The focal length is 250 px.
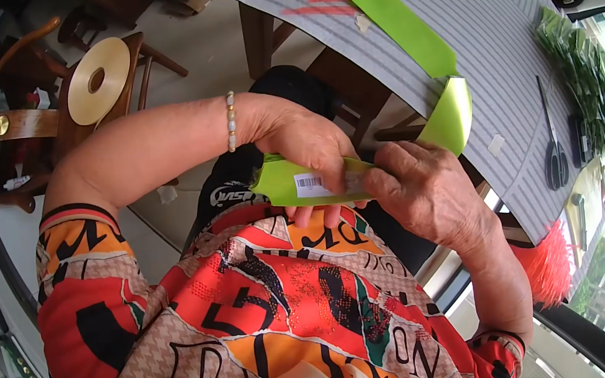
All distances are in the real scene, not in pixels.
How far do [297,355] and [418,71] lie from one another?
335 mm

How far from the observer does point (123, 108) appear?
1.863 ft

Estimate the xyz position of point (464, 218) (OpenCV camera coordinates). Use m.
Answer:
(0.140, 0.024, 0.186)

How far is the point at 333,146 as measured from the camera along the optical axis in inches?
8.68

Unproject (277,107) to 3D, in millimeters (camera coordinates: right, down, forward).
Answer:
(-22, -70, 211)

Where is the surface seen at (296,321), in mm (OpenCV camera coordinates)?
(-6, 105, 183)

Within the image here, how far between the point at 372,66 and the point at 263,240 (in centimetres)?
24.0

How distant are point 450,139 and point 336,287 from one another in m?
0.23

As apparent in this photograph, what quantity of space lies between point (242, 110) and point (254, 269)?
13.5cm

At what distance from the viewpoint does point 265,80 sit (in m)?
0.44

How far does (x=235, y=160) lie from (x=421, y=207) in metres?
0.33

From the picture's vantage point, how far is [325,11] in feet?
0.87

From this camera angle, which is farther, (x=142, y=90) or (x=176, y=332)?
(x=142, y=90)

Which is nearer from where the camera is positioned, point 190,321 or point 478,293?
point 190,321

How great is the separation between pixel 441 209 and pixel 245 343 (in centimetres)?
17.9

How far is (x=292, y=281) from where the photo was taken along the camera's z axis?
0.21 metres

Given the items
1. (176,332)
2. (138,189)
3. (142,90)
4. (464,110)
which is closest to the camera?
(176,332)

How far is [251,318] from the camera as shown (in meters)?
0.16

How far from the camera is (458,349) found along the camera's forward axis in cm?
19.1

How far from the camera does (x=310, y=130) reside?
0.693 feet

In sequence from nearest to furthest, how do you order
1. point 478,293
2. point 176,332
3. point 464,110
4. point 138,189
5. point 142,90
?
point 176,332 → point 138,189 → point 478,293 → point 464,110 → point 142,90

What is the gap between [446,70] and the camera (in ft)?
0.87
